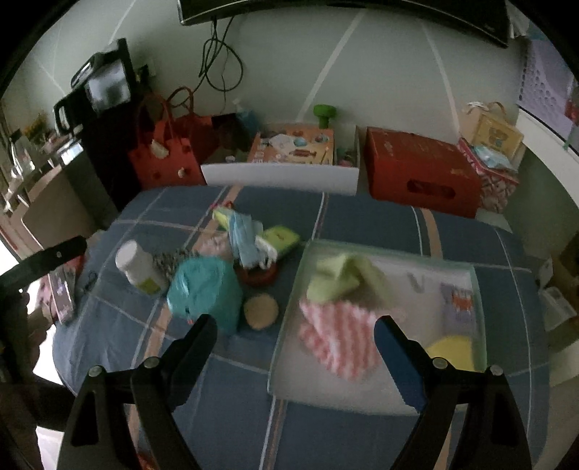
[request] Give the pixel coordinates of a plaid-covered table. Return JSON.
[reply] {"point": [362, 217]}
